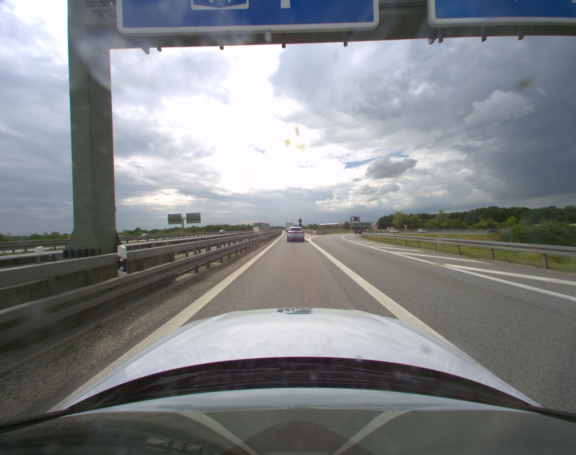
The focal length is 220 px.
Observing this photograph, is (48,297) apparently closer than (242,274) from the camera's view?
Yes

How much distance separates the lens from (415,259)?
9.60 metres

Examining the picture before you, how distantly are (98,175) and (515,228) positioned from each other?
108578mm

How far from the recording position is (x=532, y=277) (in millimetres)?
6043

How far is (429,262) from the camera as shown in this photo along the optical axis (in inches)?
351

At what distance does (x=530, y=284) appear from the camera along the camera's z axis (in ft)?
17.5

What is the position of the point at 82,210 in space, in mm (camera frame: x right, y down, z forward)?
(-4262, -325, 4384)

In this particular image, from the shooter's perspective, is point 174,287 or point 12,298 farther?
point 174,287

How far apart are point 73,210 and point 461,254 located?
49.8 feet

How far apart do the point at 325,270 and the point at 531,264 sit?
8104 millimetres

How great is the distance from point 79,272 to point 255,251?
11.5m

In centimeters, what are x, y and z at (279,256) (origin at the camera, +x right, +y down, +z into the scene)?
(-66, 157, 1130)

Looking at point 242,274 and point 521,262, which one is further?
point 521,262

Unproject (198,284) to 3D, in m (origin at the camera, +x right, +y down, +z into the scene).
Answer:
(-2.61, 1.62, 6.03)

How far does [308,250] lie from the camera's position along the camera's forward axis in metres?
13.8

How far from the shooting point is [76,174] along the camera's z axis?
14.3 feet

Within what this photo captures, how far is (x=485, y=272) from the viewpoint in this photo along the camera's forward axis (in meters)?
6.75

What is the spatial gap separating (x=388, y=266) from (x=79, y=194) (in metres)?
8.87

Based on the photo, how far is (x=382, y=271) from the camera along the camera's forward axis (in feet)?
23.6

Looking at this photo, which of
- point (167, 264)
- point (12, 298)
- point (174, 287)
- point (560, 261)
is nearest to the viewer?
point (12, 298)

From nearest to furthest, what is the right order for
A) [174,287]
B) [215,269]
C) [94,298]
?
[94,298] < [174,287] < [215,269]

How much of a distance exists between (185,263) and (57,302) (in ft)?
11.4

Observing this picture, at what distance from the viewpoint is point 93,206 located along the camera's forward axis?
3.83m
